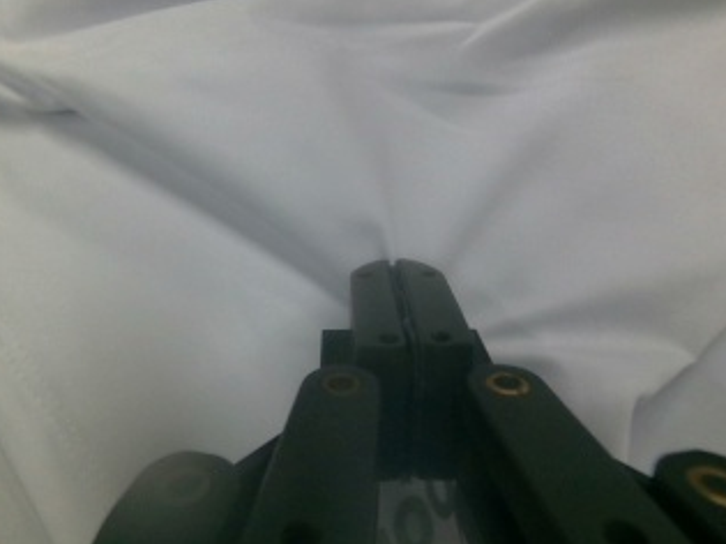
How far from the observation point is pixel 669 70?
17.6cm

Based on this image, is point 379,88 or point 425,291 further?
point 379,88

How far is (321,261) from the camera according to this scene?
153 mm

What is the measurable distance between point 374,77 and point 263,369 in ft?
0.354

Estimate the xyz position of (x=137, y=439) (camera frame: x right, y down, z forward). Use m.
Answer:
(-0.062, 0.046, 0.135)

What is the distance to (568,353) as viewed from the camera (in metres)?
0.135

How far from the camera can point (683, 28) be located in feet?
0.583

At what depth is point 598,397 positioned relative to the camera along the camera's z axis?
0.123 metres

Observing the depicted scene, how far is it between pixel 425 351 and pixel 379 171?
0.309 ft

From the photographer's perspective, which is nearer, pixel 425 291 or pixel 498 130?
pixel 425 291

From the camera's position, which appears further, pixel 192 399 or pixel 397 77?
pixel 397 77

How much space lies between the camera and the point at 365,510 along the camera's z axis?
5.2cm

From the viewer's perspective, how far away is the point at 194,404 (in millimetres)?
138

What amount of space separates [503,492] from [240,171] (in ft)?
0.428

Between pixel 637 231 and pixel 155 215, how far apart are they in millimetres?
152

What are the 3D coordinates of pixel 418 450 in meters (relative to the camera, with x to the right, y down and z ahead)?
(0.009, 0.030, 0.083)

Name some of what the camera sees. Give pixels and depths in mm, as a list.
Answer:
- fabric (321, 134): 169 mm

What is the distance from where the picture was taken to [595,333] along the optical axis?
13.9 cm
